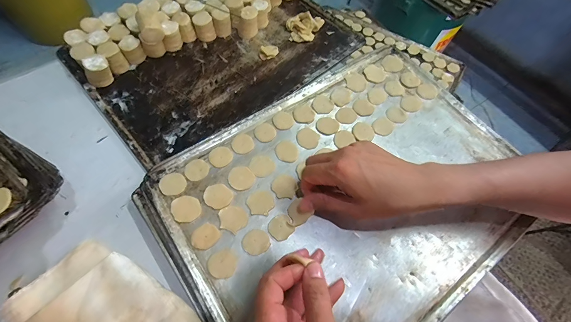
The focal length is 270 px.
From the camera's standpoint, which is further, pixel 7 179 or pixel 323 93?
pixel 323 93

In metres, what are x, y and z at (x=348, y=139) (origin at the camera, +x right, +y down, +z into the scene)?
(0.091, -0.030, 0.394)

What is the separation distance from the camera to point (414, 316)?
0.960 feet

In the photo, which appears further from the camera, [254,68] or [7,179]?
[254,68]

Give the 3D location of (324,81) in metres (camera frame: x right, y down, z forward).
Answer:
(0.064, -0.129, 0.443)

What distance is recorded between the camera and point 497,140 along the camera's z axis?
16.02 inches

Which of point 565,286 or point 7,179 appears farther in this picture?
point 565,286

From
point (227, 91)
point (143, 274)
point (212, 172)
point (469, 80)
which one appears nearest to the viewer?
point (143, 274)

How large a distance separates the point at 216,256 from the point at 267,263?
58 millimetres

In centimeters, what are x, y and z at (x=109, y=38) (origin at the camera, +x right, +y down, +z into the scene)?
(-28.6, -20.0, 44.4)

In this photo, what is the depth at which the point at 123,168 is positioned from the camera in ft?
1.274

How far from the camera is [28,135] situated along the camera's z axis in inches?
15.68

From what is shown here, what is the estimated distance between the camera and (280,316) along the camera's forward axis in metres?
0.224

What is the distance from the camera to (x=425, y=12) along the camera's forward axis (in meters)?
1.075

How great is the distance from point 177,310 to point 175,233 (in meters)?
0.080

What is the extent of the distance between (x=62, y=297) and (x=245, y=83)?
0.373 metres

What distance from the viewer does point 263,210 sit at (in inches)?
13.44

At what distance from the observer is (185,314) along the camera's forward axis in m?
0.286

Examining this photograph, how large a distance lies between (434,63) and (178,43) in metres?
0.673

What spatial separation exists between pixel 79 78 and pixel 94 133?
0.113 meters

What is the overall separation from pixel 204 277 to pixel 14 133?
1.181 feet

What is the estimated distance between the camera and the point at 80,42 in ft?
1.424

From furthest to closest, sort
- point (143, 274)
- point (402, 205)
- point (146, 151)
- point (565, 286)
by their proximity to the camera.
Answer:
point (565, 286)
point (146, 151)
point (143, 274)
point (402, 205)
